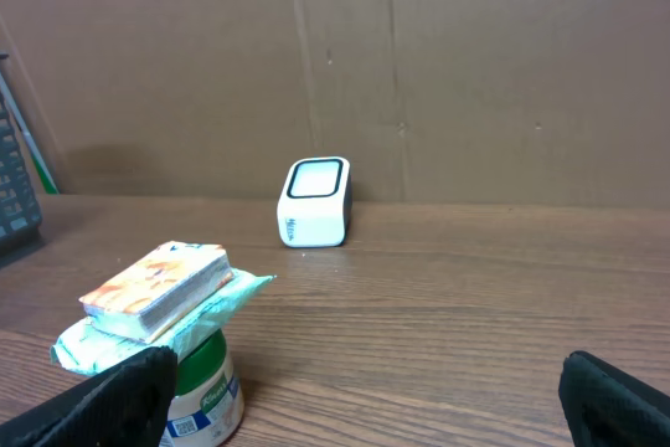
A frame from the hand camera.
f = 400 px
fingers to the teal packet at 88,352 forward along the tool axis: 11 cm
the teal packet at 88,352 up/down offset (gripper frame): down 9 cm
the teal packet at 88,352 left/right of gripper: left
